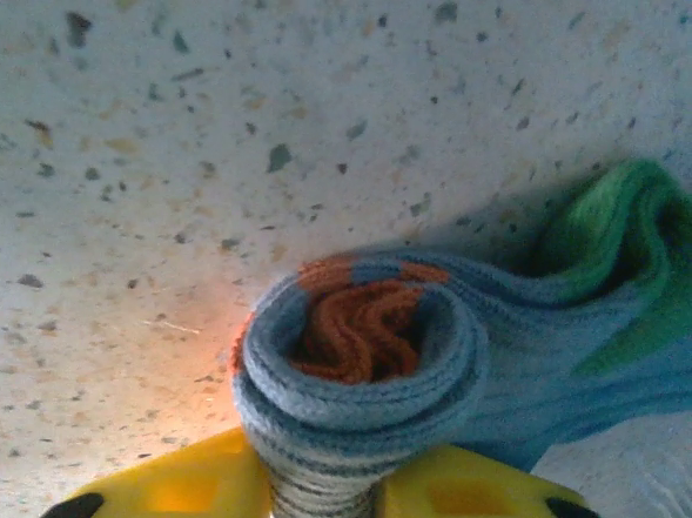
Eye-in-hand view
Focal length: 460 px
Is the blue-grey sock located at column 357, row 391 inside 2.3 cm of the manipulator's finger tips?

Nope

